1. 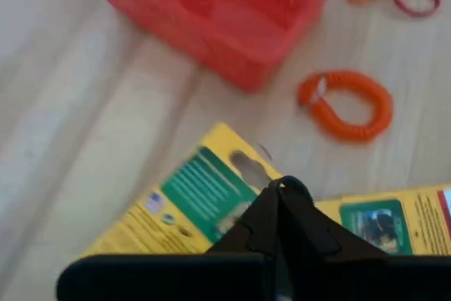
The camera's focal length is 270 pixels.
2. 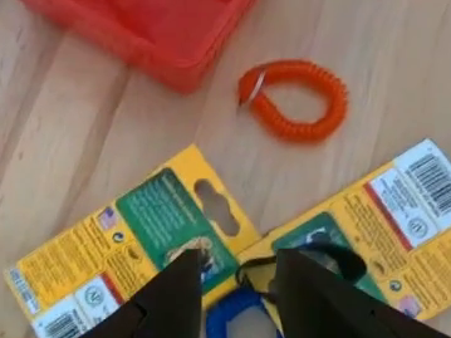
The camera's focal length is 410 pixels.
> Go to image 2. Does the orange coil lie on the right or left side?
right
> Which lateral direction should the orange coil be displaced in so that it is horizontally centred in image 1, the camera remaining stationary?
left
